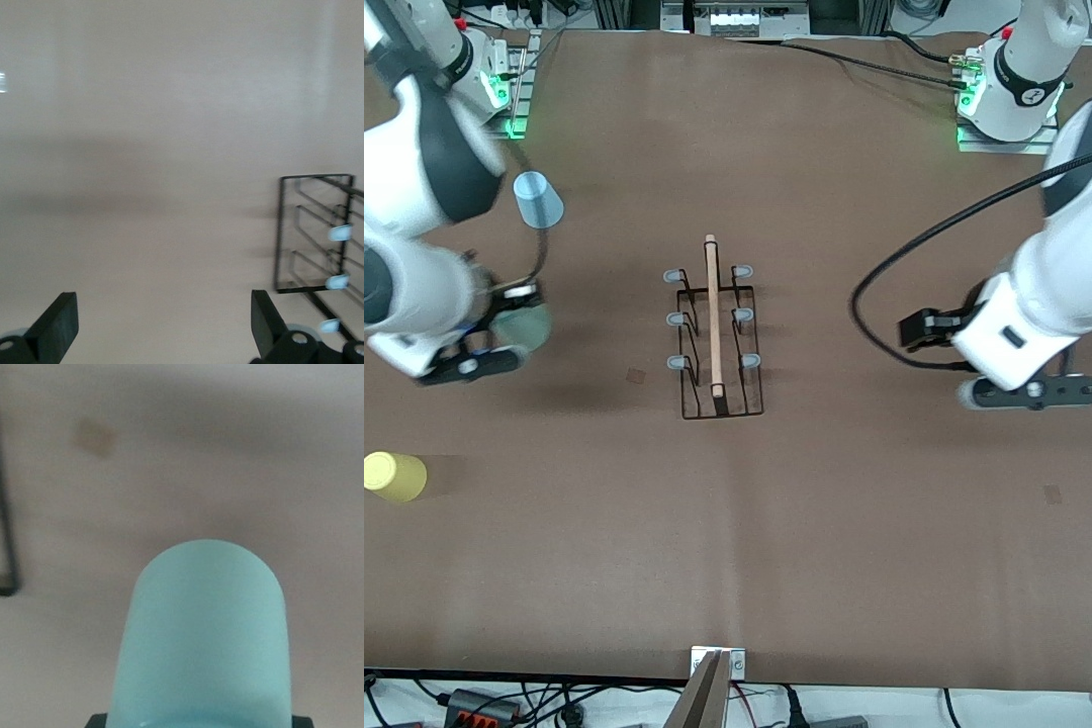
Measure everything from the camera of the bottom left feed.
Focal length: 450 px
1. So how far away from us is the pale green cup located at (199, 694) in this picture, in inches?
It's roughly 4.8 inches from the lens.
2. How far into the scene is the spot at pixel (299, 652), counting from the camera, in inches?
Looks like 16.2 inches.
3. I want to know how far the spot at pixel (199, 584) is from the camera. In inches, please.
6.5 inches from the camera.
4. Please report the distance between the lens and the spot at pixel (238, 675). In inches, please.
The depth is 5.1 inches.
